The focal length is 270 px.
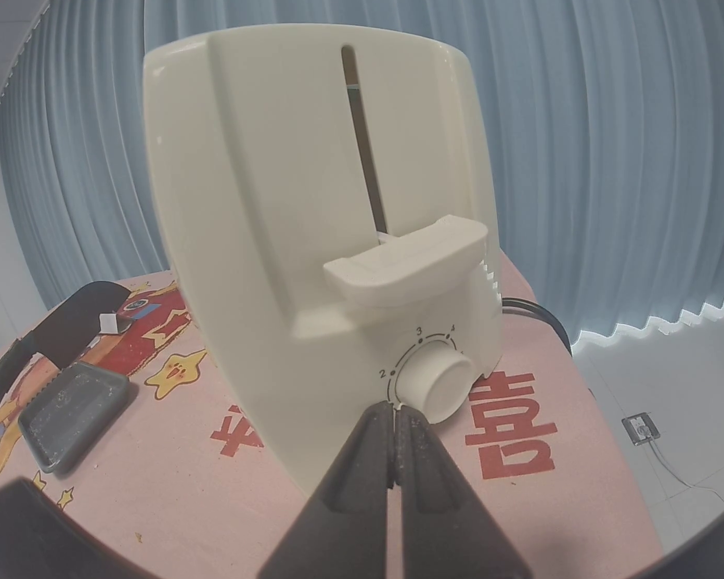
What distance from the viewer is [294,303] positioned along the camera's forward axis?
0.240ft

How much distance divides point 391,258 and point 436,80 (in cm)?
6.6

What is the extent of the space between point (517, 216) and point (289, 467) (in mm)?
952

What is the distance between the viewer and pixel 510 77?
1.966 ft

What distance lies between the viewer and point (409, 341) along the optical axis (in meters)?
0.09

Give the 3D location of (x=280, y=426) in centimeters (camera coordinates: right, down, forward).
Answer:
(-2.6, 4.3, 8.1)

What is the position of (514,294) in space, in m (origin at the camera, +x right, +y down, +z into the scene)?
(0.126, 0.005, 0.204)

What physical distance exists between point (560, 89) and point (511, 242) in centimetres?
55.0

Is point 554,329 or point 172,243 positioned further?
point 554,329

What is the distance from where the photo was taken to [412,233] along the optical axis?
0.08 metres

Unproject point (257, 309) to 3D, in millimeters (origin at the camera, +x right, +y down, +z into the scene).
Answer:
(-27, 5, 68)

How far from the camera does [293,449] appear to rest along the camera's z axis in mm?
85

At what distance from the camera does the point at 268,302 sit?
2.70 inches

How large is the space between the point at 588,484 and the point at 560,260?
1.03m

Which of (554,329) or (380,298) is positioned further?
(554,329)

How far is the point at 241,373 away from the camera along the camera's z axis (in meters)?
0.07

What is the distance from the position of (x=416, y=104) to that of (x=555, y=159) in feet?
3.03

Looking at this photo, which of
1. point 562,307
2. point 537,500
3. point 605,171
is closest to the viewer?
point 537,500

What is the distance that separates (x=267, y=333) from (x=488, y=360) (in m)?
0.11

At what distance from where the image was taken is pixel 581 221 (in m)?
0.75

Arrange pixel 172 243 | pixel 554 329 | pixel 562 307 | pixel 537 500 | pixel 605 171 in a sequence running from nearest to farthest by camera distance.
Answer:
1. pixel 172 243
2. pixel 537 500
3. pixel 554 329
4. pixel 605 171
5. pixel 562 307

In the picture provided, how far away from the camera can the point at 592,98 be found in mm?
541

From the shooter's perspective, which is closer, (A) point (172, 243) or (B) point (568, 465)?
(A) point (172, 243)
